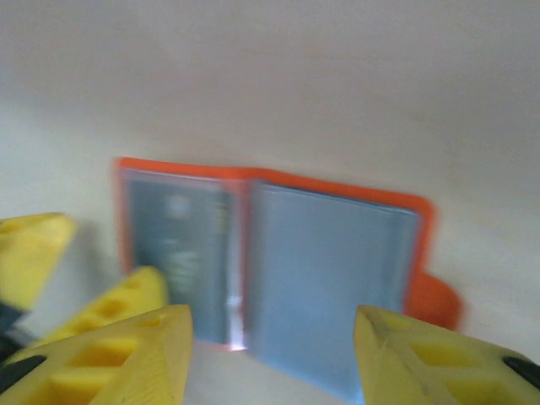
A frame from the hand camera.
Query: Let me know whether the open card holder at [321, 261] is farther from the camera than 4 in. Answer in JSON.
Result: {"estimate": true}
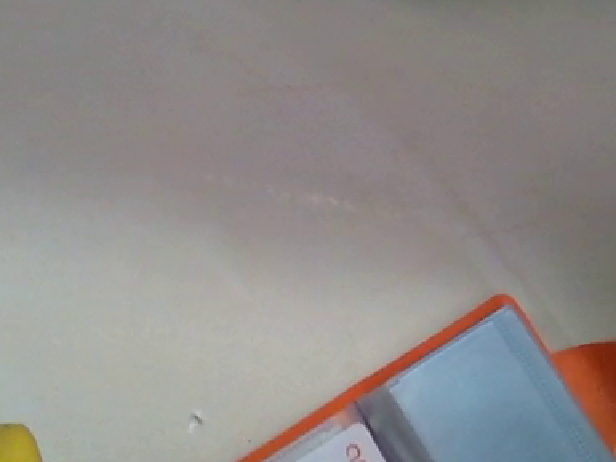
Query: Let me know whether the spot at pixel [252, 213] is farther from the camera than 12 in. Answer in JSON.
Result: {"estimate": false}
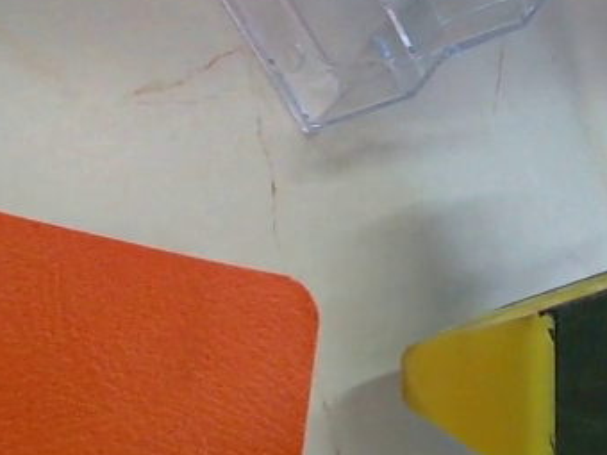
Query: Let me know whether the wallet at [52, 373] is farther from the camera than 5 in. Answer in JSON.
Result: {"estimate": false}
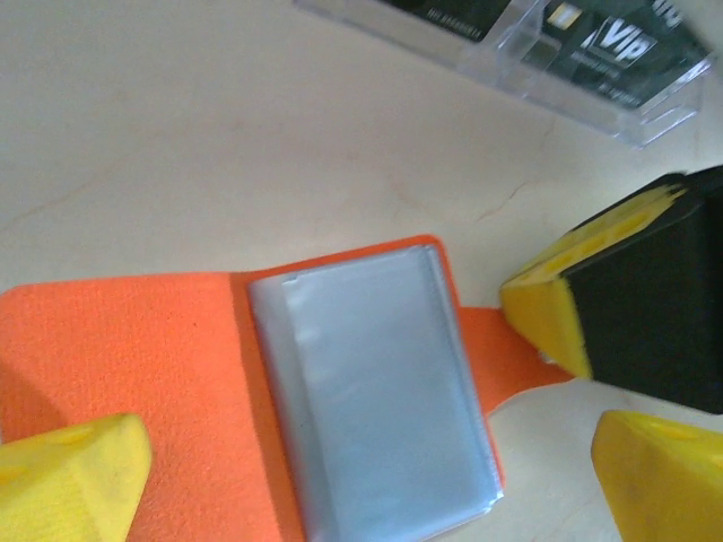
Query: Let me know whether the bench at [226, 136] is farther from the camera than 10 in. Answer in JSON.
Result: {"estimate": false}
